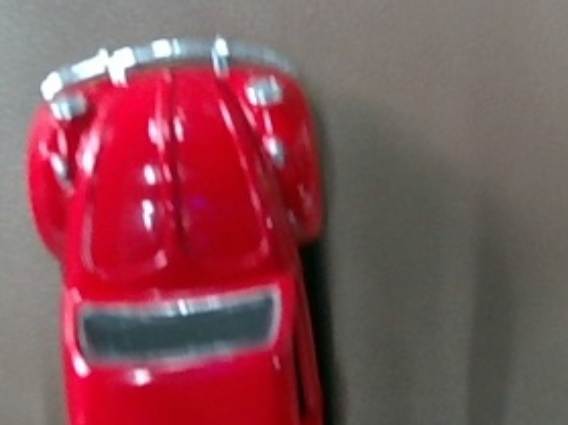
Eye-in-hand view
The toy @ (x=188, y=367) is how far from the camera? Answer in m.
around 0.120 m
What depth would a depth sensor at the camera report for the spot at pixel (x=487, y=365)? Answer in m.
around 0.145 m
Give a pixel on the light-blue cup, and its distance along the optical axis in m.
can't see any light-blue cup
